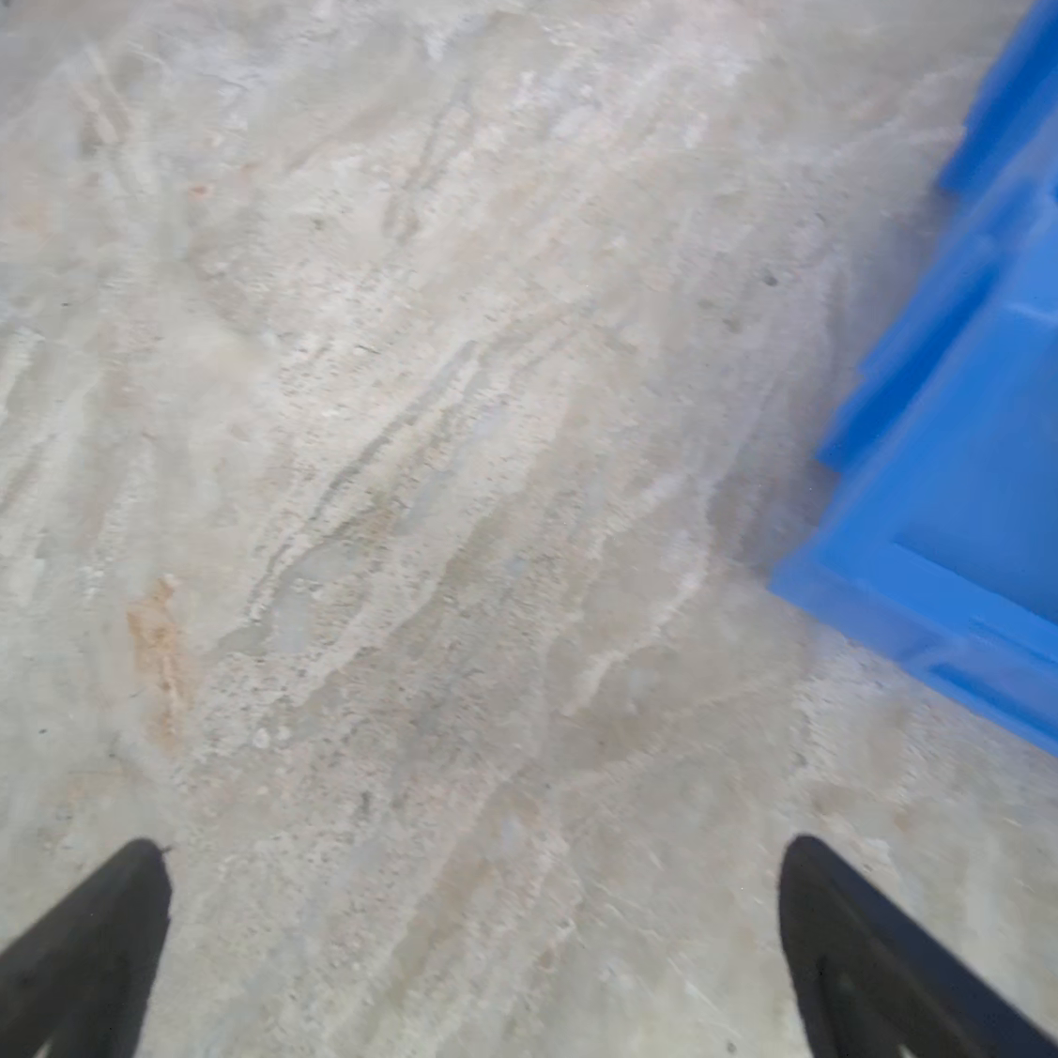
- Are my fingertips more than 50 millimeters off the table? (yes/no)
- Yes.
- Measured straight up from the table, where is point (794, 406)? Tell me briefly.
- Point (794, 406) is 0 millimeters above the table.
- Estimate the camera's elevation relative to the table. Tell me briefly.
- The lens's height over the table is 217 millimeters.
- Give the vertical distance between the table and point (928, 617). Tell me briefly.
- Point (928, 617) is 54 millimeters above the table.
